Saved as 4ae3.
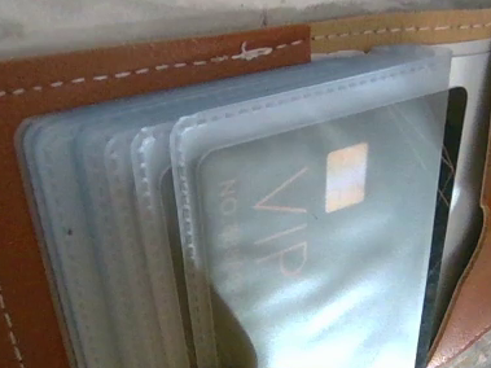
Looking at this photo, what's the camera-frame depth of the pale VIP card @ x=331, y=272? 9.4 cm
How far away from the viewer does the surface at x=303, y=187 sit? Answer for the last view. 8.4 cm
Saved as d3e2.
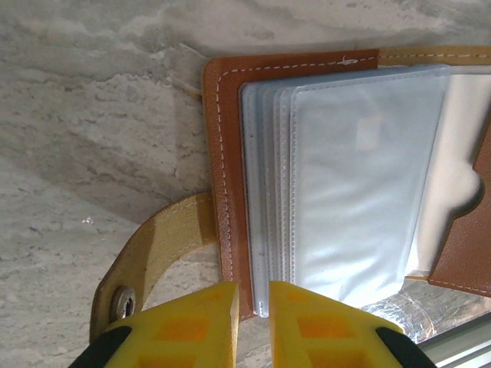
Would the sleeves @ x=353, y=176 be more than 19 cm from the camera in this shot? no
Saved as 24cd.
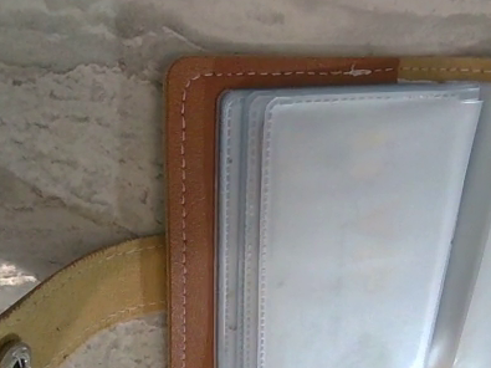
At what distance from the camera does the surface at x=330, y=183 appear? 11.3 cm
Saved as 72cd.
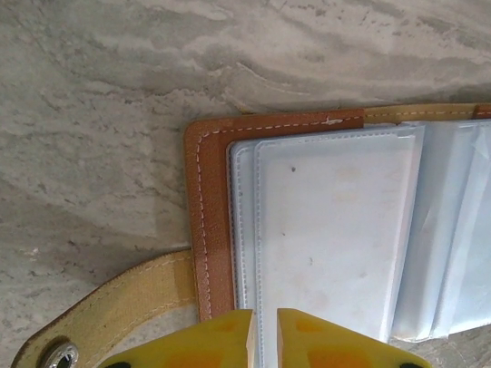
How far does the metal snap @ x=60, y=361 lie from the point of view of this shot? 9.0 cm
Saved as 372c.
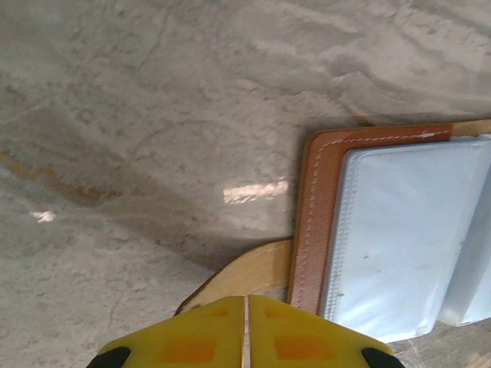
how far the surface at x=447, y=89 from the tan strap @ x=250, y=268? 9.5 cm
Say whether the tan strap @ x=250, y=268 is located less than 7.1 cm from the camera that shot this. no
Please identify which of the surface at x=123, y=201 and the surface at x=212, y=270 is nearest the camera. the surface at x=123, y=201
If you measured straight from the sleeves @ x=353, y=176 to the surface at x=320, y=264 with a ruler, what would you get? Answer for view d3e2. 3.5 cm
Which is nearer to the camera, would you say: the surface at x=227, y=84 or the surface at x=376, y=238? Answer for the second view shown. the surface at x=227, y=84
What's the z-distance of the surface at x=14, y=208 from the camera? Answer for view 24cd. 10.3 cm
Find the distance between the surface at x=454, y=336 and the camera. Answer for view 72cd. 18.2 cm
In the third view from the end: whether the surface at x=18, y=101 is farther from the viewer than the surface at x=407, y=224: no
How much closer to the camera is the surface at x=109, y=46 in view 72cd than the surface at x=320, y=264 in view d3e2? 2.2 cm
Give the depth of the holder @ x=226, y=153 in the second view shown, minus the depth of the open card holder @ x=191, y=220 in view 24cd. -2.2 cm
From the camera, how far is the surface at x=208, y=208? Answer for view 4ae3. 7.5 cm
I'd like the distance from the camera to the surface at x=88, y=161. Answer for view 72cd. 9.7 cm
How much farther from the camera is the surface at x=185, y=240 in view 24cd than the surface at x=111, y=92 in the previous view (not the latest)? 2.2 cm
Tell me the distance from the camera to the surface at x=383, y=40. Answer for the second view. 9.8 cm
